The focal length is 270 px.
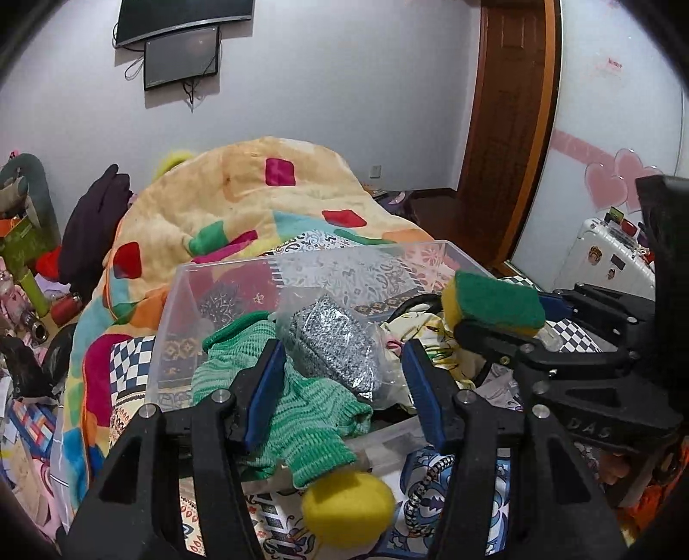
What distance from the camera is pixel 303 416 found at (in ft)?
0.284

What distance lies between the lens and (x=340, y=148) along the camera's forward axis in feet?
5.072

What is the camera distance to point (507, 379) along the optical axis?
0.385 feet

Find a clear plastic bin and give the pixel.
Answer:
(172,310)

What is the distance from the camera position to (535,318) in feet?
0.409

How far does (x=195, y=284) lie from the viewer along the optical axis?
0.185 metres

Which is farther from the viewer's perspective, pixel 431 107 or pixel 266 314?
pixel 431 107

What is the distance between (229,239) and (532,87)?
80.18 inches

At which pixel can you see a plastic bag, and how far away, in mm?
(336, 344), 127 mm

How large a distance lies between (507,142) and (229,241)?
6.496 ft

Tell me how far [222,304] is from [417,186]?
2091mm

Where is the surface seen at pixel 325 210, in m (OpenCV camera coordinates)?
(-0.046, -0.159, 0.608)

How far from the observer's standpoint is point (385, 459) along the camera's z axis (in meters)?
0.131

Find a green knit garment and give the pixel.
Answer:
(297, 413)

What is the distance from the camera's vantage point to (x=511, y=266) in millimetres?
1223

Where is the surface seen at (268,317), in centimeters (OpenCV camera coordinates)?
(-4.6, 2.3, 15.2)

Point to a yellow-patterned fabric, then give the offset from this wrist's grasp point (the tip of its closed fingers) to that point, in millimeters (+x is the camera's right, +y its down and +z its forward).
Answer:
(420,327), offset (55, 1, 56)

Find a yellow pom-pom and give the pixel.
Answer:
(349,510)

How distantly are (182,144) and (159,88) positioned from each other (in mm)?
363

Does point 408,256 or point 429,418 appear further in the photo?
point 408,256

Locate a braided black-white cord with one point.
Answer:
(424, 486)

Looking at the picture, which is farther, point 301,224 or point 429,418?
point 301,224

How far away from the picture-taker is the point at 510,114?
1.371 m
